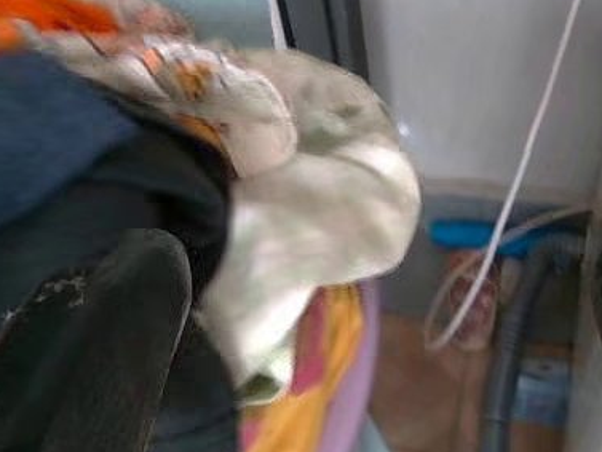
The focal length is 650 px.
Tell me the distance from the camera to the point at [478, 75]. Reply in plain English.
Measured from the camera, the point at [478, 75] is 82.6 centimetres away.
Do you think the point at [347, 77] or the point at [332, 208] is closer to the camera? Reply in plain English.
Between the point at [347, 77] and the point at [332, 208], the lens is nearest to the point at [332, 208].
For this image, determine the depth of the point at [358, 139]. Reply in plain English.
From the lens, the point at [358, 139] is about 30.8 centimetres away.
